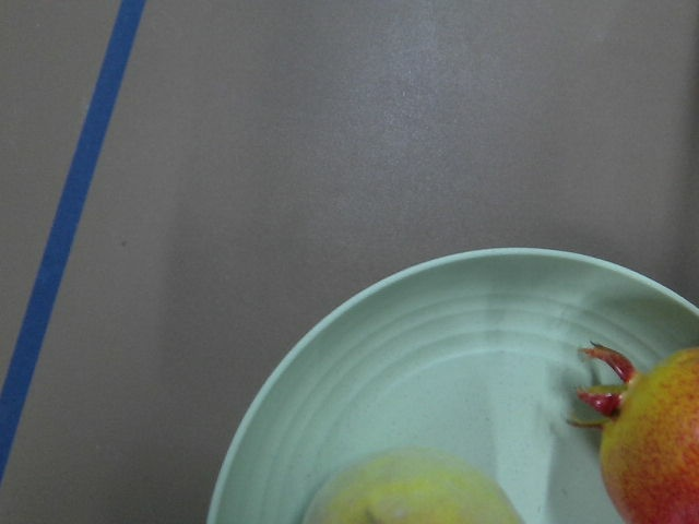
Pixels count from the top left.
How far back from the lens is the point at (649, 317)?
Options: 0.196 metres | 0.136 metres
0.196 metres
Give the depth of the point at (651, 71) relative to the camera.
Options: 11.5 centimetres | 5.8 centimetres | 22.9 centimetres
22.9 centimetres
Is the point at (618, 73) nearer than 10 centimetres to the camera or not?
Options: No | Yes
No
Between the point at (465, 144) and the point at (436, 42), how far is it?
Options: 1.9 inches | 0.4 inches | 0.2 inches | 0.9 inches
1.9 inches
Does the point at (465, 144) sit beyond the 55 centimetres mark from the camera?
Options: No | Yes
No
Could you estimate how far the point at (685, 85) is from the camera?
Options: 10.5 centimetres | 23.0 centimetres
23.0 centimetres
